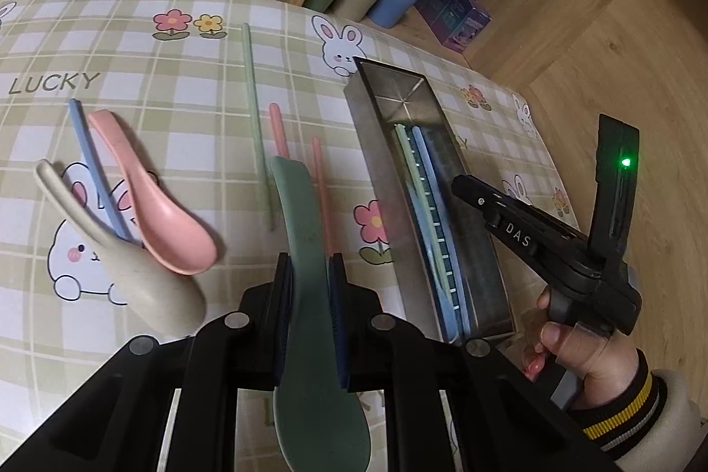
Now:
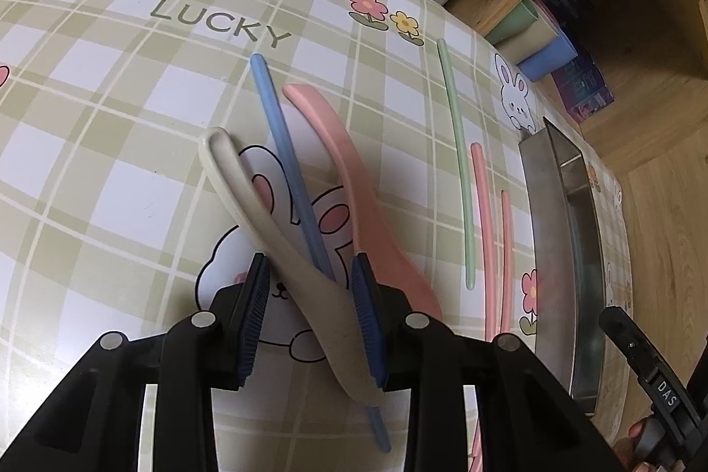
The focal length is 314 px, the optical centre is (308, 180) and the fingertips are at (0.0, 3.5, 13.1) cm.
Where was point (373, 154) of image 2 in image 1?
[160, 143]
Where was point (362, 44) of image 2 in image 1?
[159, 58]
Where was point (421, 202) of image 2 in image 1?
[208, 168]
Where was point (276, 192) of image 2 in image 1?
[88, 190]
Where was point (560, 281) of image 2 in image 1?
[398, 204]
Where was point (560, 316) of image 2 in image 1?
[407, 239]
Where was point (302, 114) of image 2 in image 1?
[97, 132]
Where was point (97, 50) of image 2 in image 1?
out of view
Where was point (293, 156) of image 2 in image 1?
[97, 163]
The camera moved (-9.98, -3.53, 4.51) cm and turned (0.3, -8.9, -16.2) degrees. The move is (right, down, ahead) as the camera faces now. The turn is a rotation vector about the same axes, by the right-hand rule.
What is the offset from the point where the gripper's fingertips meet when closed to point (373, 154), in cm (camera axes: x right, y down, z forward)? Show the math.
Match in image 1: (160, 143)
Lens distortion: too large to triangulate
Depth by eye ≈ 17.8 cm
Right of the camera = (x - centre x) · depth / focal length = (373 - 308) · 17.8 / 314 = 3.7 cm
Down from the camera = (y - centre y) · depth / focal length = (154 - 180) · 17.8 / 314 = -1.5 cm
Offset = (right, down, depth) - fingertips = (3.7, -1.5, 17.8) - (0.0, 3.5, 13.1) = (3.7, -5.0, 4.7) cm
Would the fingertips close on that exact spot? no
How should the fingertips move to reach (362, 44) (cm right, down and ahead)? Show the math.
Match in image 1: (159, 58)
Lens distortion: too large to triangulate
Depth by eye ≈ 21.7 cm
Right of the camera ≈ 4.0 cm
Down from the camera ≈ -10.2 cm
Offset = (right, down, depth) - fingertips = (4.0, -10.2, 21.7) - (0.0, 3.5, 13.1) = (4.0, -13.7, 8.6) cm
Would the fingertips close on that exact spot? no
